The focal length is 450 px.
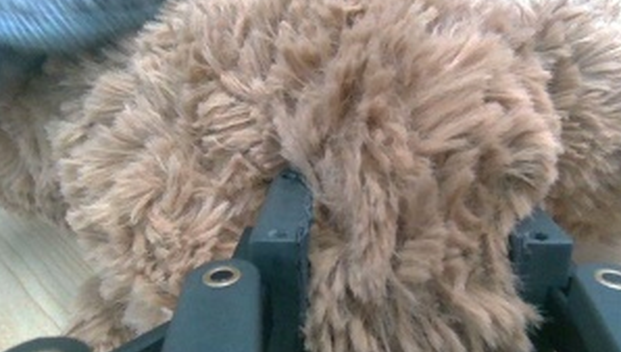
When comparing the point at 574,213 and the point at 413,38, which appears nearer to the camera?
the point at 413,38

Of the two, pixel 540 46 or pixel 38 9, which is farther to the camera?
pixel 38 9

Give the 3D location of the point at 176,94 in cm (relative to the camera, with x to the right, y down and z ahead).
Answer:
(-2.9, -1.8, 10.1)

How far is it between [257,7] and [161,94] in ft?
0.095

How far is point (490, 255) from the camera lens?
0.246 feet

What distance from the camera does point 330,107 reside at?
8.3 cm

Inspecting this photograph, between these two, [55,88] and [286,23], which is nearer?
[286,23]

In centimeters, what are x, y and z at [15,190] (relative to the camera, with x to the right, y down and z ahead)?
(-11.1, 0.5, 18.1)

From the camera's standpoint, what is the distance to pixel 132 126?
0.107 meters

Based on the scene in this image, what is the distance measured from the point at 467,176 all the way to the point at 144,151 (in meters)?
0.068

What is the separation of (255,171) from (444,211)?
3.8cm

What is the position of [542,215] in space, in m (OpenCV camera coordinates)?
(0.042, 0.007, 0.078)

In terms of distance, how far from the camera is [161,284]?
9.1cm

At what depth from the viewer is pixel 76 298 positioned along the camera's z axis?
0.602 feet

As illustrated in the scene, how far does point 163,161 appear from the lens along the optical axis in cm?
9.9

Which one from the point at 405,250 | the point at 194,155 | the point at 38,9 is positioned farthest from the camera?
the point at 38,9

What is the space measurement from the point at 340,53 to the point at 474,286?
48mm

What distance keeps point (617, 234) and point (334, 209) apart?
4.28 inches

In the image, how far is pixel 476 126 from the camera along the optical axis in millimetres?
77

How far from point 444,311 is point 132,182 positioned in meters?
0.069

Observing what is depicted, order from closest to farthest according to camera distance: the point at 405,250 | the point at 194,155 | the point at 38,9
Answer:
the point at 405,250
the point at 194,155
the point at 38,9

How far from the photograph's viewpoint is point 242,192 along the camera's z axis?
93 millimetres

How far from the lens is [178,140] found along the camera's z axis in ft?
0.326
